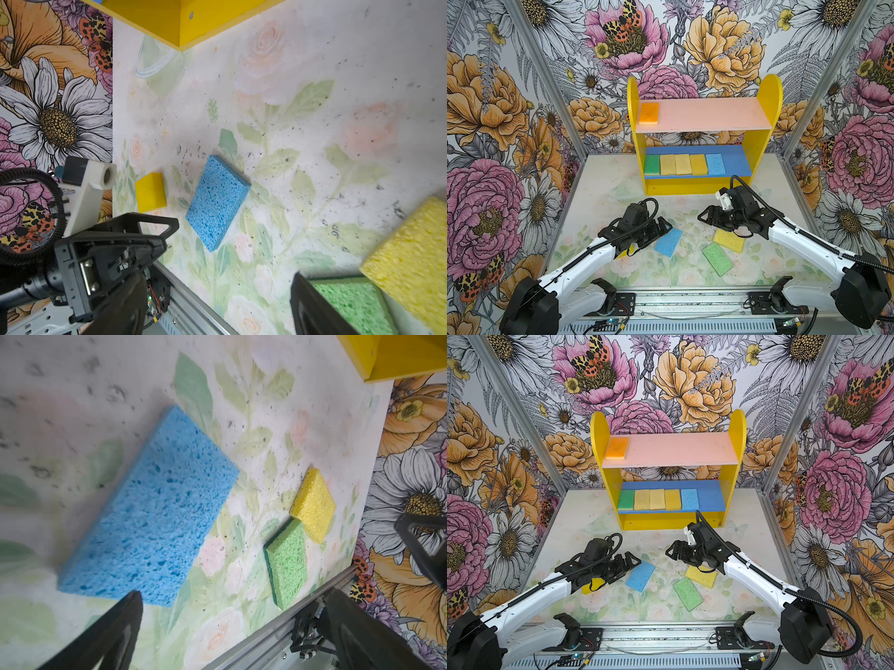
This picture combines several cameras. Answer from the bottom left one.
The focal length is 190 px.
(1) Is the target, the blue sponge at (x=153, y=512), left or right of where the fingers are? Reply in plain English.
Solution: To bring the tool in line with the blue sponge at (x=153, y=512), nudge it left.
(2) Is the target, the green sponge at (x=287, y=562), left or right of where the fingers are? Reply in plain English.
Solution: To bring the tool in line with the green sponge at (x=287, y=562), nudge it right.
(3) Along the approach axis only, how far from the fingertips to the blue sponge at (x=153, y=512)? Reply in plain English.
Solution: The approach-axis offset between the TCP and the blue sponge at (x=153, y=512) is 52 millimeters.
